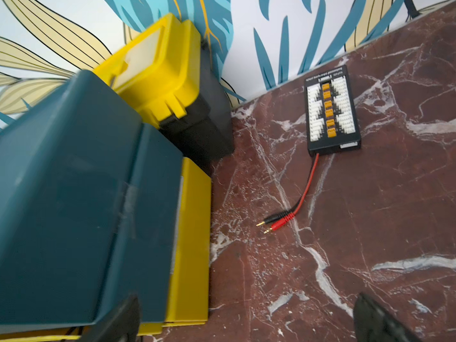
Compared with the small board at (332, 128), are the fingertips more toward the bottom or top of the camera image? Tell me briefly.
The fingertips are closer to the bottom edge than the small board at (332, 128).
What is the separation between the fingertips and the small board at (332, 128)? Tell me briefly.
roughly 26.6 centimetres
